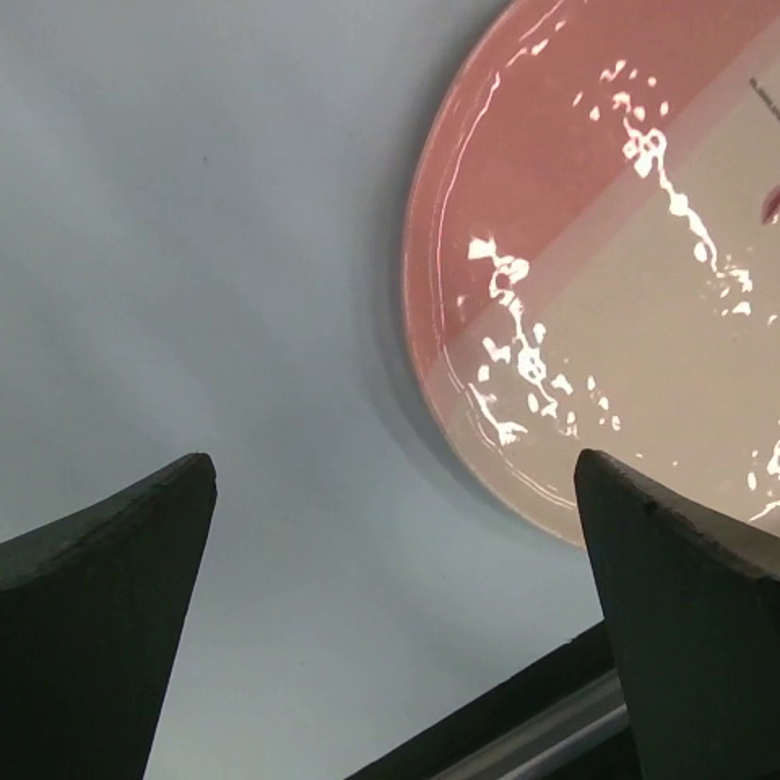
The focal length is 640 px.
Relative to the camera, the cream-and-pink plate at (660, 255) sits at a depth of 20.3 centimetres.
With the gripper as reference, the cream-and-pink plate at (660, 255) sits to the right.
